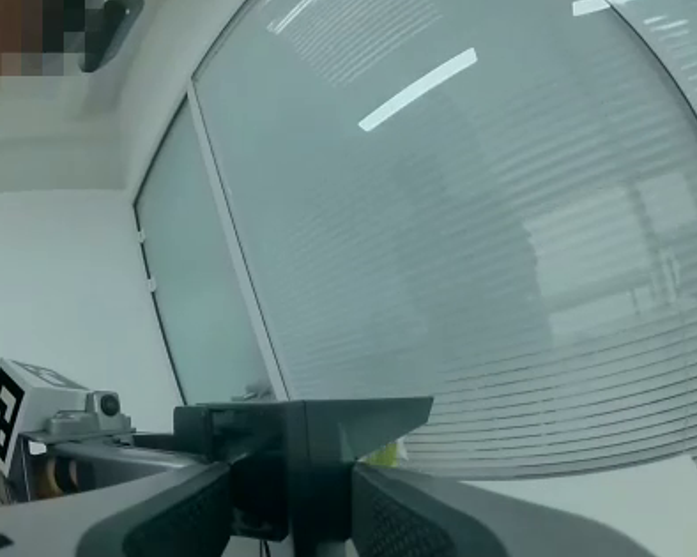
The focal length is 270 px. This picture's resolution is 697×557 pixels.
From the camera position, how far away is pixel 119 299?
1.128 meters

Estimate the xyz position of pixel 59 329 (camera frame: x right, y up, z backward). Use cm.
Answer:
(-138.8, -18.7, -82.5)

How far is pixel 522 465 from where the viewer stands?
421 millimetres

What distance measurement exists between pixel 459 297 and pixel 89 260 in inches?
66.85

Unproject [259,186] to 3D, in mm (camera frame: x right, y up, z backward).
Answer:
(-248, 274, -746)

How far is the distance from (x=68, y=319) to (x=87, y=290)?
0.616 ft

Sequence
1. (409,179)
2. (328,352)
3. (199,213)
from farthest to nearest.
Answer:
(199,213) > (328,352) > (409,179)

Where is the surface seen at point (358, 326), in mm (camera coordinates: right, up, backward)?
(24, -107, -605)

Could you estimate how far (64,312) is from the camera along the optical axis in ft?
2.868

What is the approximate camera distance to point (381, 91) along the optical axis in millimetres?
543

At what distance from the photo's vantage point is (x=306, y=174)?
0.657 m

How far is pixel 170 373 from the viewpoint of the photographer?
1.191 meters

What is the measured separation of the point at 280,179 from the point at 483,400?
2.297ft

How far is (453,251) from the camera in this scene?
0.498m

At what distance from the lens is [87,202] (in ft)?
3.771

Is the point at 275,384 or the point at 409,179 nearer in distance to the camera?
the point at 409,179

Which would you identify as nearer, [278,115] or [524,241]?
[524,241]

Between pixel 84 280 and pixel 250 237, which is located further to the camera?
pixel 84 280

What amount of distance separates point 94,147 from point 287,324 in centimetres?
206.7

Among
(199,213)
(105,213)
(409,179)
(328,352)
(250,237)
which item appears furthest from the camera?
(105,213)

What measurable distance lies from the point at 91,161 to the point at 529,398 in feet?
8.150

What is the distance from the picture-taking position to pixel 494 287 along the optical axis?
1.522 ft

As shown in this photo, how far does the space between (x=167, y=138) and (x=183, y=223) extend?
49.4 centimetres
